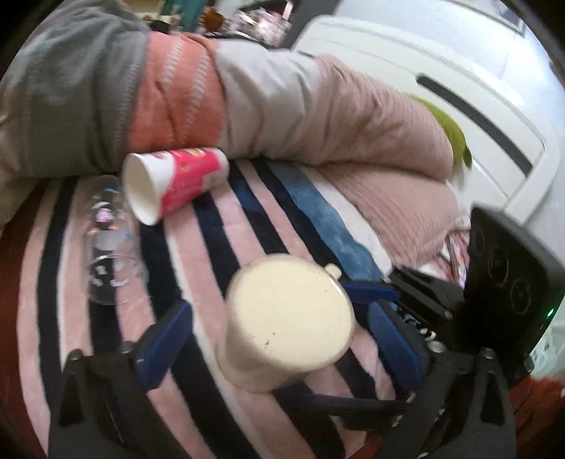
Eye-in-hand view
Prompt: Need the closer of the point at 342,332 and the point at 279,114 to the camera.
Response: The point at 342,332.

Prompt: Need the closer of the point at 308,91 and the point at 450,196 to the camera.
Response: The point at 308,91.

Prompt: Need the closer of the point at 130,314 and the point at 146,238 to the camera.
Response: The point at 130,314.

Prompt: Estimate how far the point at 146,238 lies from the point at 279,114 in the physical scene.
Response: 0.230 m.

Prompt: Please verify whether the lens is less than 0.5 m from the point at 351,111. (yes/no)
Response: Yes.

Prompt: From the point at 308,91, how far is the point at 351,111?
Response: 0.082 m.

